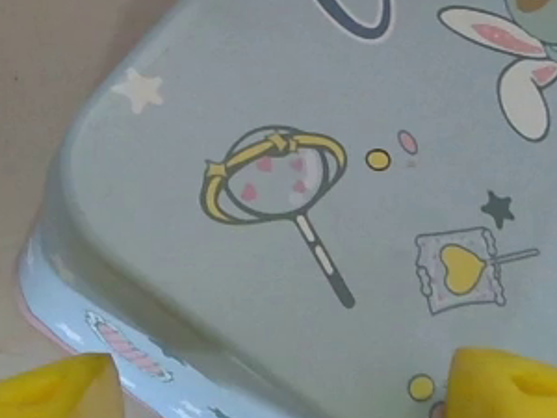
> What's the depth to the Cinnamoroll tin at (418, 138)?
10.7 centimetres
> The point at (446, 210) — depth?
10.7 centimetres
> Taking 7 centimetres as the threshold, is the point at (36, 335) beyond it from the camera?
yes
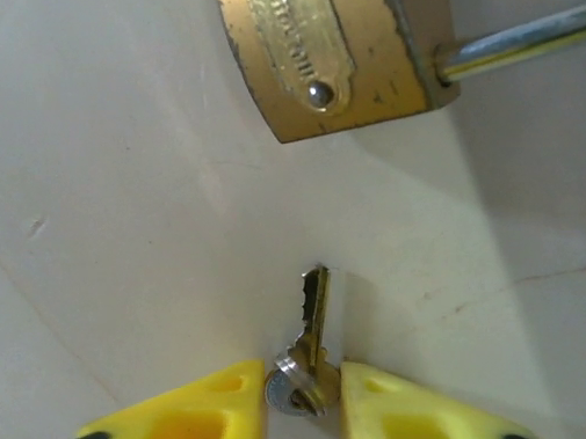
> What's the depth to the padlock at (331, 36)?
5.2 centimetres
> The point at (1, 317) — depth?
10.4 centimetres
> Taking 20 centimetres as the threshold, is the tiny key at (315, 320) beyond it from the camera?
no
